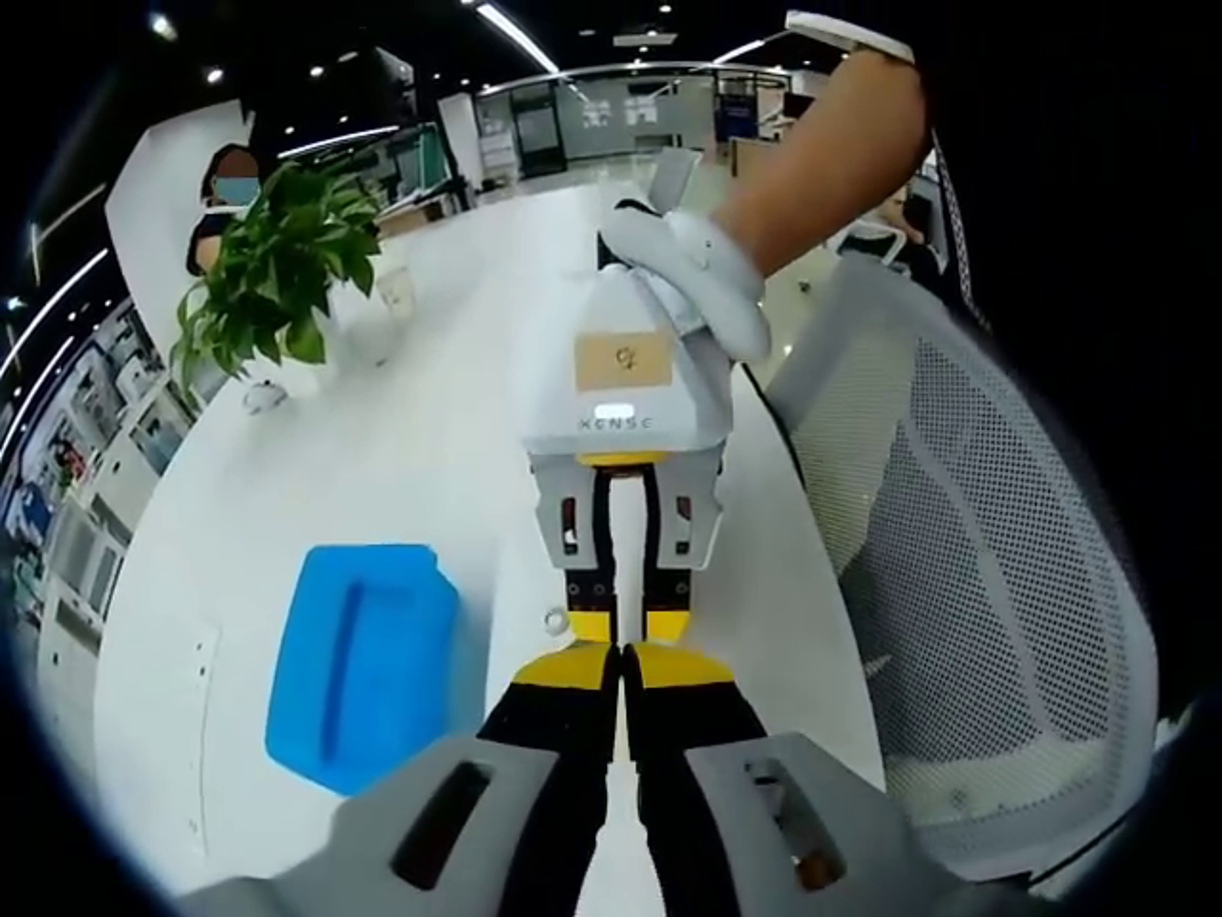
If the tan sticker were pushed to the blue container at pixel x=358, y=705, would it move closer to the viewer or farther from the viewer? farther
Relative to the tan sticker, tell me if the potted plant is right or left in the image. left
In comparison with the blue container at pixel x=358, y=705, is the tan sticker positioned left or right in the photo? right
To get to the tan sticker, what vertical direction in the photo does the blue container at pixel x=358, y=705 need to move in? up
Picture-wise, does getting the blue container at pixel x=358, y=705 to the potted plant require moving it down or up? up
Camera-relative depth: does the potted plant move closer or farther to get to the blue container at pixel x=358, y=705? closer
